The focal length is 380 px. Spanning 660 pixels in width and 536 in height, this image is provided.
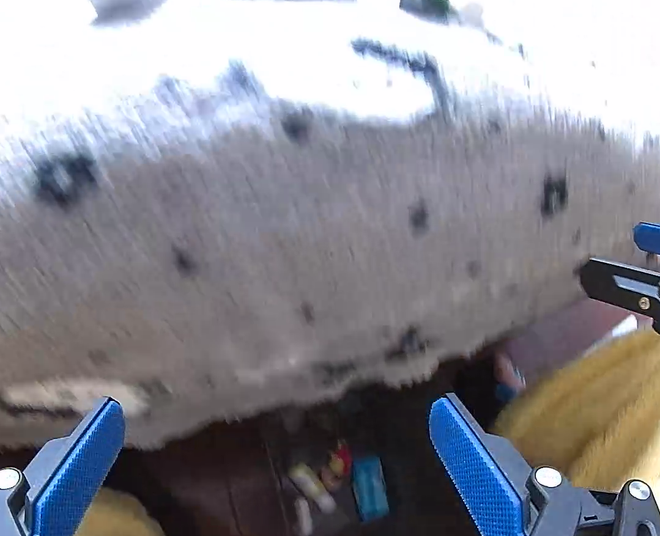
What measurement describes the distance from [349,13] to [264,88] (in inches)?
4.88

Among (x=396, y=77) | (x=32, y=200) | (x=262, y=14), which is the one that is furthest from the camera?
(x=262, y=14)

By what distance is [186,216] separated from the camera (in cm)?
12.6

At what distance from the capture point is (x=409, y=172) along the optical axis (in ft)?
0.49

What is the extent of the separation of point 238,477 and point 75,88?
0.50 metres

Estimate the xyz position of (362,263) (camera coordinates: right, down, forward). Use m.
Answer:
(0.014, -0.002, 0.160)

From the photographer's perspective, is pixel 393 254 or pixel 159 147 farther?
pixel 393 254

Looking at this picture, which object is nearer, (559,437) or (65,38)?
(65,38)

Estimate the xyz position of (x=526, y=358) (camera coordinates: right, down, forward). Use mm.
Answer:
(341, 147, 571)

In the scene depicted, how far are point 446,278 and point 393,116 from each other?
0.09 m

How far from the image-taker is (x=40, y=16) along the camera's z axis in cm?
22.1

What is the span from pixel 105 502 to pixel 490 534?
0.34 meters

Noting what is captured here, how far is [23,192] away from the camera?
0.10 metres

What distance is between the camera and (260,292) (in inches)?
5.93

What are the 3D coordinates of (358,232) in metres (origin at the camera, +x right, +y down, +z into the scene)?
(0.012, -0.014, 0.152)

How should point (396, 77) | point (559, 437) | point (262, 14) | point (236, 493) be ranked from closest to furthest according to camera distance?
point (396, 77), point (262, 14), point (559, 437), point (236, 493)

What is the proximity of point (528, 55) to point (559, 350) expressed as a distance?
0.55 m

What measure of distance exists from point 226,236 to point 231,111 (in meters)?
0.05

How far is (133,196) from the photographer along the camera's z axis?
11.8 centimetres

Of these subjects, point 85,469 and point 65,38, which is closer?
point 85,469

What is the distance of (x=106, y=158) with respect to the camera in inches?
4.53

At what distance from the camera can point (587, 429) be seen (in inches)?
11.92

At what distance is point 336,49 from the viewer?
0.523ft
